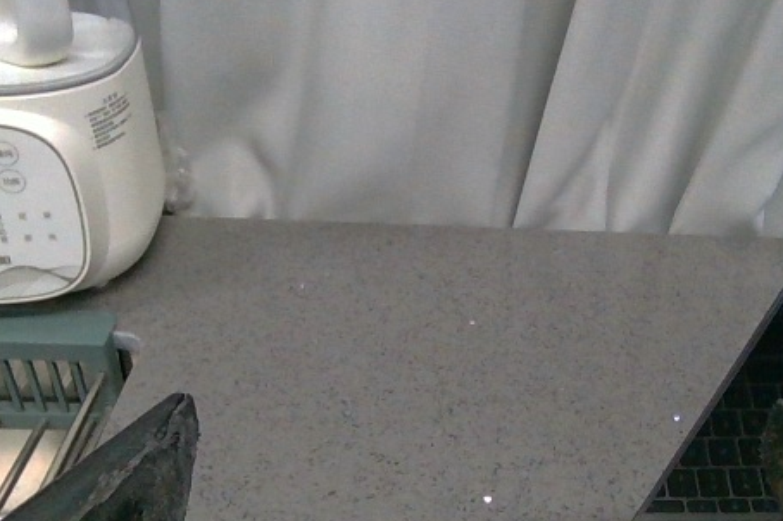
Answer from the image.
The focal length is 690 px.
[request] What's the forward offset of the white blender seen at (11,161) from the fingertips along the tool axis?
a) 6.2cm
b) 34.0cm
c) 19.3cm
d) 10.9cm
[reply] b)
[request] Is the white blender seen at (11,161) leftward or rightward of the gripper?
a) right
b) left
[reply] b)
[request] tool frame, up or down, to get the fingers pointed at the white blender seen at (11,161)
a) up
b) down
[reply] b)
